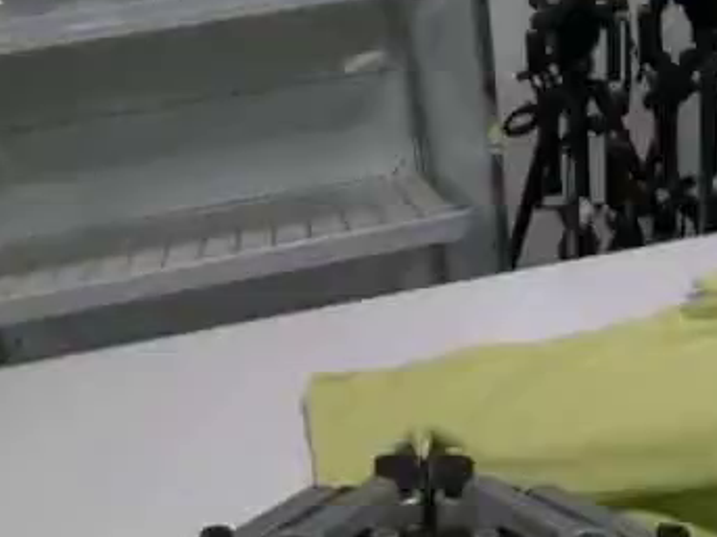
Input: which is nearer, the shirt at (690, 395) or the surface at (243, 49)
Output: That would be the shirt at (690, 395).
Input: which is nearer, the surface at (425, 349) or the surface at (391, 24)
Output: That would be the surface at (425, 349).
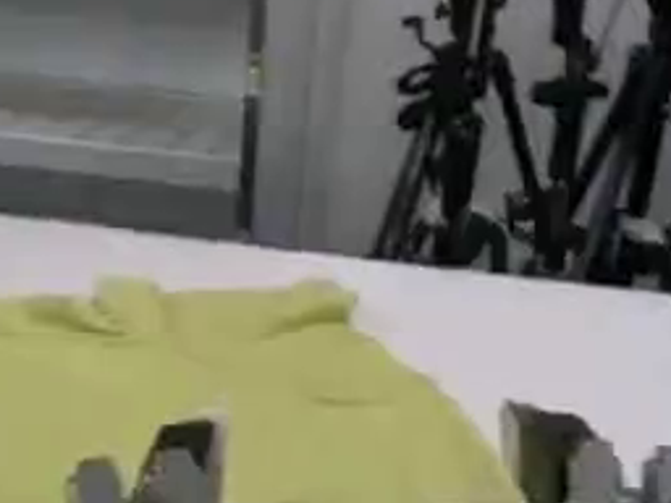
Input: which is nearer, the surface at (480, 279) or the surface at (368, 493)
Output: That would be the surface at (368, 493).
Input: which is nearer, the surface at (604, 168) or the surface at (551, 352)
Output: That would be the surface at (551, 352).
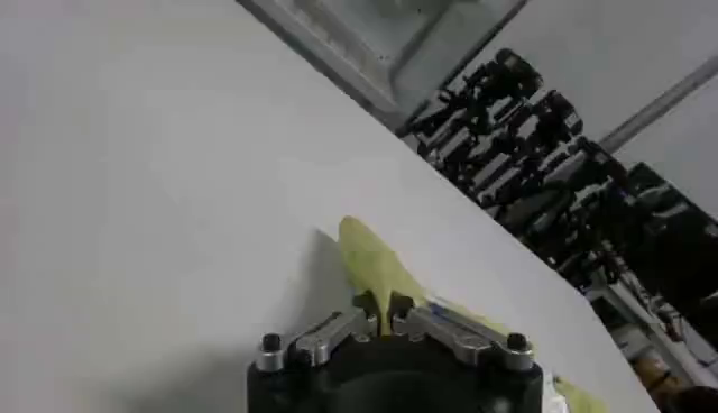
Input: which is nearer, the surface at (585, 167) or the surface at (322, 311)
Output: That would be the surface at (322, 311).
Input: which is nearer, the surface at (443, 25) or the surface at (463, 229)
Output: That would be the surface at (463, 229).
